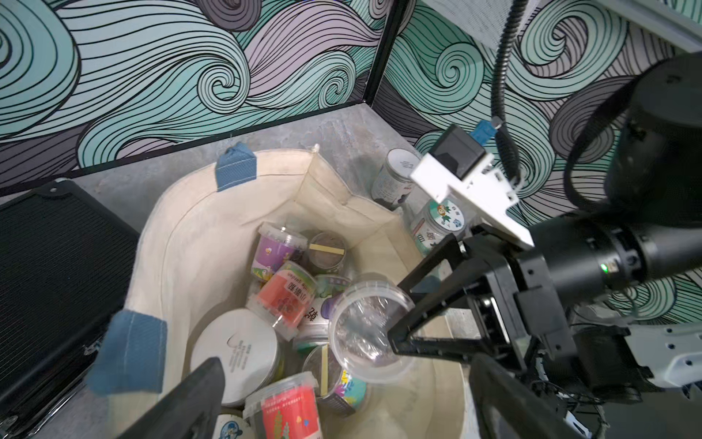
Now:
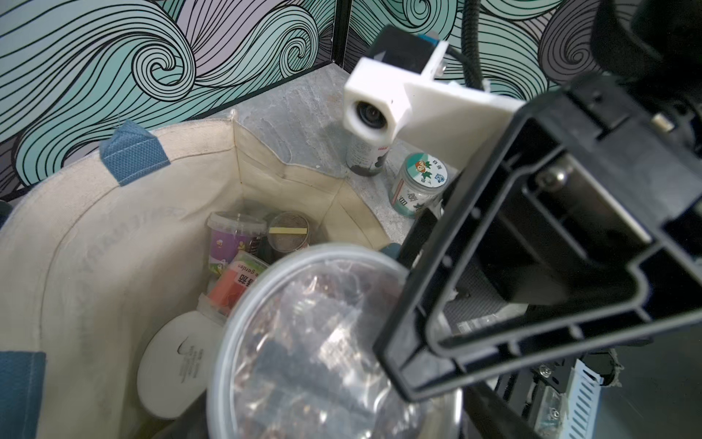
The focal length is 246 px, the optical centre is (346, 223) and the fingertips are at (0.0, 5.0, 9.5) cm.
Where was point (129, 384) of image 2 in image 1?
[184, 366]
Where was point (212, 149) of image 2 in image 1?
[290, 171]
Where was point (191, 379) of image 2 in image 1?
[239, 370]
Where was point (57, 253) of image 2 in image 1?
[169, 240]
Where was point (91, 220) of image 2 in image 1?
[191, 216]
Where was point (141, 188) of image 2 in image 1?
[228, 195]
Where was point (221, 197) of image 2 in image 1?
[275, 210]
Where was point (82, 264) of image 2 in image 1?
[177, 252]
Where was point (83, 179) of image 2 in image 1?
[198, 183]
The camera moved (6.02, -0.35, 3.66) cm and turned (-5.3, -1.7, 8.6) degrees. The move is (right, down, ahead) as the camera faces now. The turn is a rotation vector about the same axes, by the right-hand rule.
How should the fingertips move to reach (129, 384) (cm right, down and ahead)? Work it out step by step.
Same point in image 1: (184, 366)
Lens distortion: small
Corrected for the turn = (184, 366) rotated by (5.3, 1.7, -8.6) degrees = (222, 355)
Parallax in x = 222 - 129 = 93 px
Pixels from centre = 222 - 346 = -124 px
Depth = (focal length * move right - pixels from centre * move ahead) / parallax = (246 * 6.02 - (-124) * 3.66) / 93 = (1480.92 - (-453.84)) / 93 = 1934.76 / 93 = 20.8 cm
Right of the camera ≈ -18.5 cm
Down from the camera ≈ 12.8 cm
From the fingertips = (right, down, depth) - fingertips = (-18.5, 12.8, 20.8) - (0.0, 5.0, 9.5) = (-18.5, 7.8, 11.3) cm
Between the fingers? no
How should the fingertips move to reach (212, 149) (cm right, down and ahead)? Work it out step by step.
Same point in image 1: (290, 171)
Lens distortion: small
Corrected for the turn = (290, 171) rotated by (5.3, 1.7, -8.6) degrees = (287, 156)
Parallax in x = 287 - 212 = 75 px
Pixels from centre = 287 - 346 = -59 px
Depth = (focal length * move right - pixels from centre * move ahead) / parallax = (246 * 6.02 - (-59) * 3.66) / 75 = (1480.92 - (-215.94)) / 75 = 1696.86 / 75 = 22.6 cm
Right of the camera ≈ -12.3 cm
Down from the camera ≈ -6.5 cm
From the fingertips = (right, down, depth) - fingertips = (-12.3, -6.5, 22.6) - (0.0, 5.0, 9.5) = (-12.3, -11.5, 13.1) cm
Between the fingers? no
